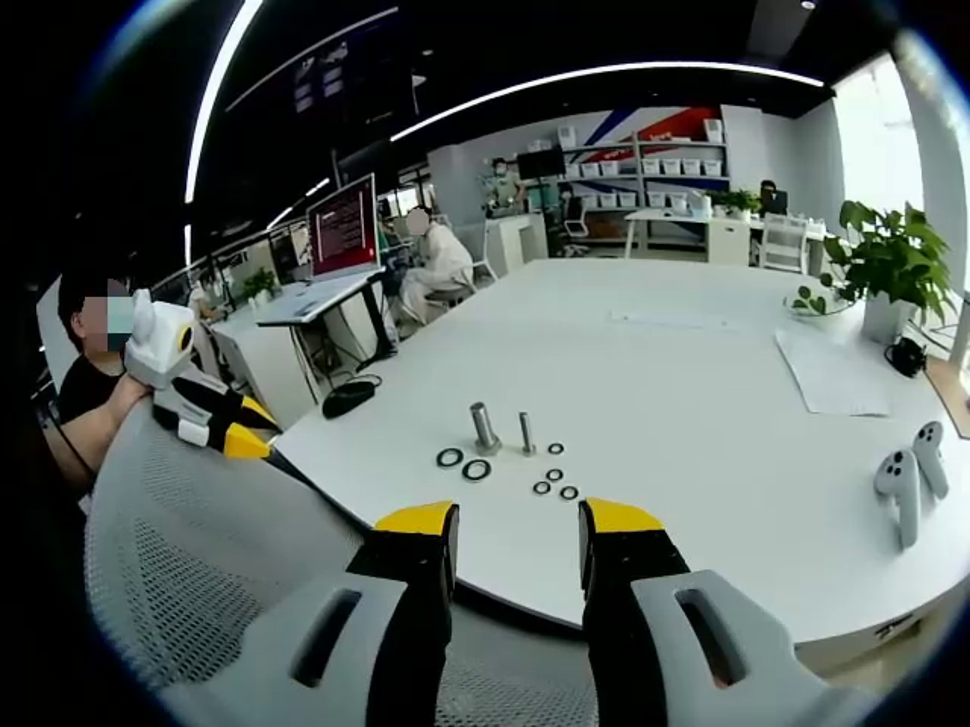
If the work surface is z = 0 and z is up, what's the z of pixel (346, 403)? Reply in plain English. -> Pixel (346, 403) is 1.5 cm above the work surface.
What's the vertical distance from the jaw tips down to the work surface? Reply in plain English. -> The fingertips are 17.4 cm off the work surface.
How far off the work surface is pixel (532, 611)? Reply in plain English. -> Pixel (532, 611) is 0.0 cm above the work surface.
